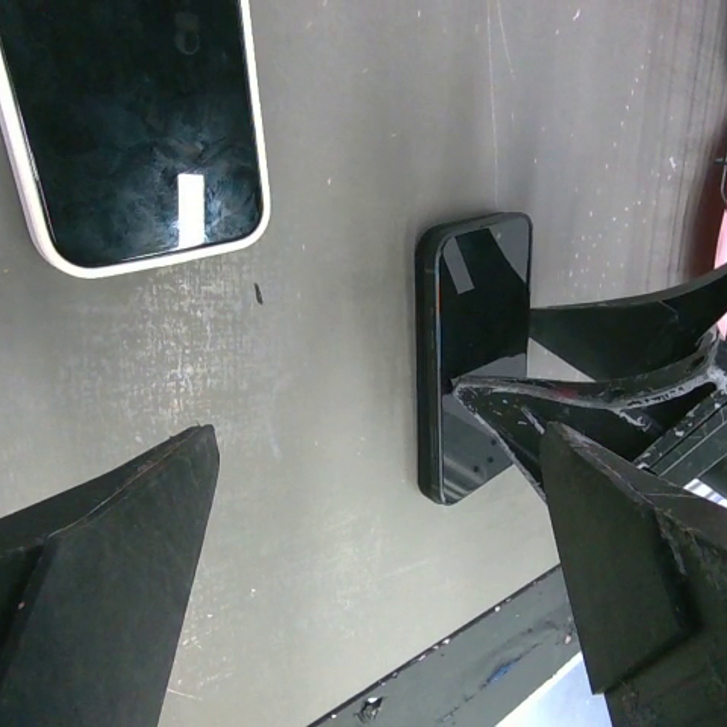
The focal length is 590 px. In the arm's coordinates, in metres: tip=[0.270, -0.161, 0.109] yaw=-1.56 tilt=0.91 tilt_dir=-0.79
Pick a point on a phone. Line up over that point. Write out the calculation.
Phone: pixel (127, 105)
Where the gripper would land: (203, 362)
Gap right in the image ≈ -0.023 m
Gap up in the image ≈ 0.084 m
Image right, in the arm's axes = (cos(yaw), sin(yaw)) = (cos(-1.56), sin(-1.56)) = (0.011, -1.000)
Image up, in the arm's axes = (-sin(yaw), cos(yaw)) = (1.000, 0.011)
Move = gap right × image right + gap up × image up = -0.023 × (0.011, -1.000) + 0.084 × (1.000, 0.011) = (0.084, 0.024) m
New position = tip + move = (0.270, -0.161) + (0.084, 0.024) = (0.354, -0.137) m
Distance to move = √(0.084² + 0.024²) = 0.087 m
Already lined up (within 0.02 m)? 0.087 ≥ 0.02, so no
